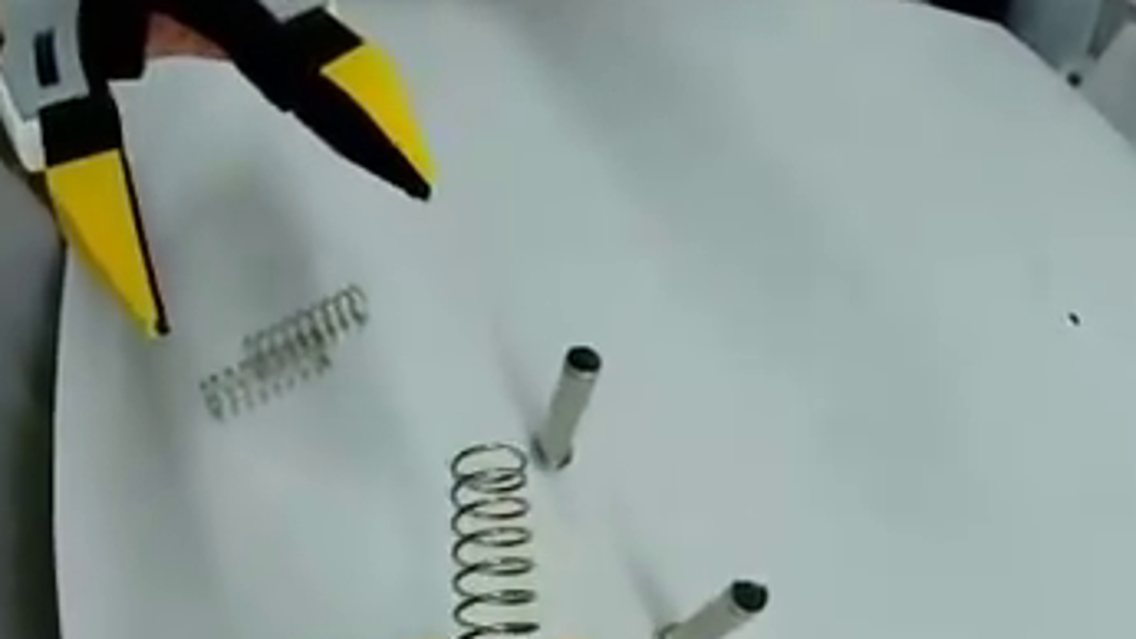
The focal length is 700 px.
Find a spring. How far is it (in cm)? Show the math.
Pixel: (284, 357)
Endpoints: (202, 396), (367, 313)
Size in the image = √((367 − 202)² + (396 − 313)²) = 185 px
True size ≈ 7.6 cm
Depth = focal length × true size / size in the image = 700 × 7.6 / 185 = 28.8 cm
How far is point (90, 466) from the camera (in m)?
0.231
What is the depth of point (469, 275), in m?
0.311
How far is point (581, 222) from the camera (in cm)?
34.2
